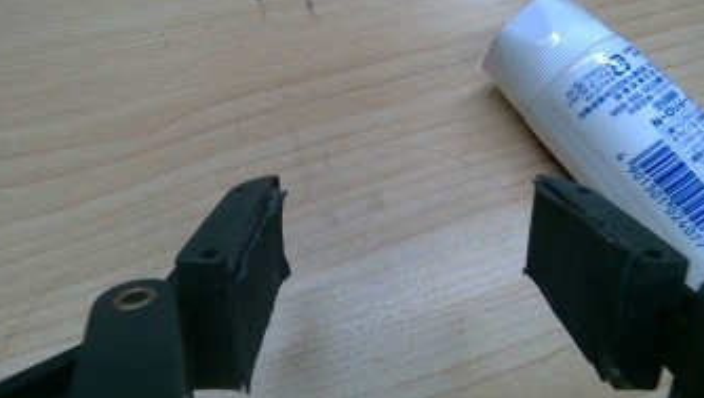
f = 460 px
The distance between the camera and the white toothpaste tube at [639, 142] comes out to 5.2 inches.
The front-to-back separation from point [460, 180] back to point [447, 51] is 1.1 inches.
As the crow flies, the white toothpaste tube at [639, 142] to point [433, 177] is 2.5 inches.
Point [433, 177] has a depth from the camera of 6.4 inches.
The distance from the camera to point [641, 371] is 2.8 inches.
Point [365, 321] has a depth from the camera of 5.5 inches.
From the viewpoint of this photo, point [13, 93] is 7.1 inches away.
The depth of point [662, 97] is 5.2 inches.
